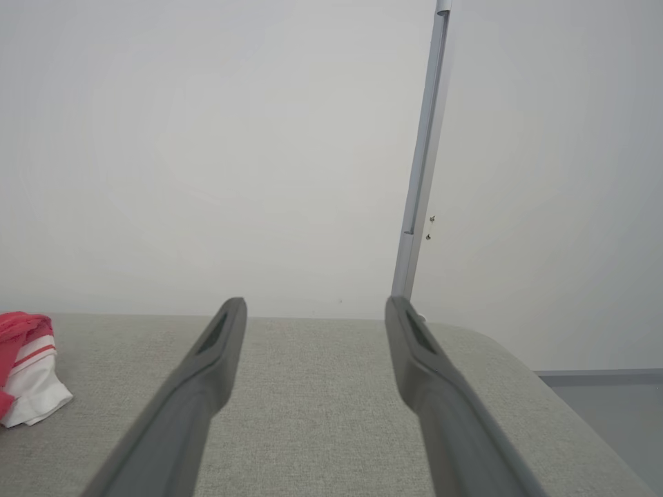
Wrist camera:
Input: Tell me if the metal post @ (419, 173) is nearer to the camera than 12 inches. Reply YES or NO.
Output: NO
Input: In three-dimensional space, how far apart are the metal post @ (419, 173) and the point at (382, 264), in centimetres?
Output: Roughly 19.6 centimetres.
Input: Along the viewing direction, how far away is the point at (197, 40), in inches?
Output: Somewhere near 19.9 inches.
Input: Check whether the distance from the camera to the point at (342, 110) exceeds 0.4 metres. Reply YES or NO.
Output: YES
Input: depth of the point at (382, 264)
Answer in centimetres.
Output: I'd say 66.9 centimetres.
